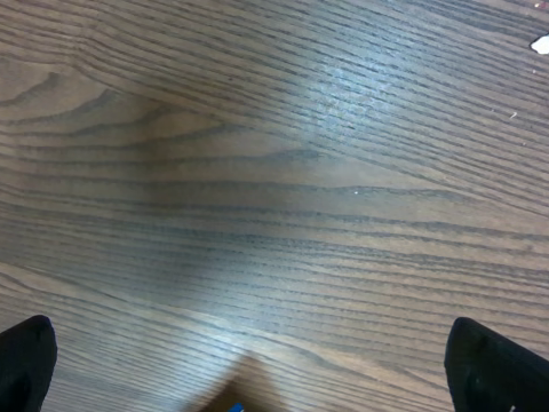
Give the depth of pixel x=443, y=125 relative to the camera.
0.206m
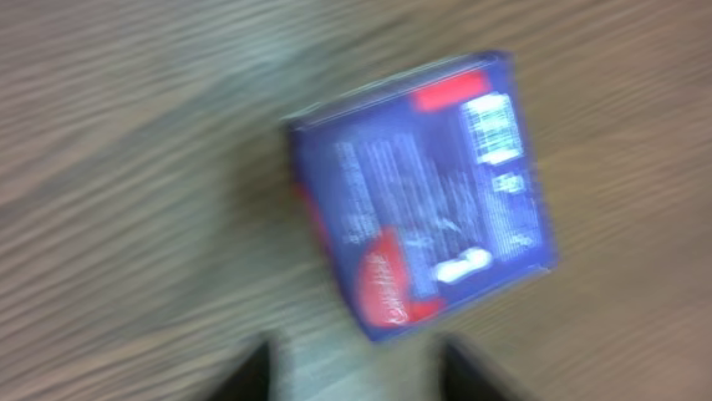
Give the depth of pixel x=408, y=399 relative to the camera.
0.291m
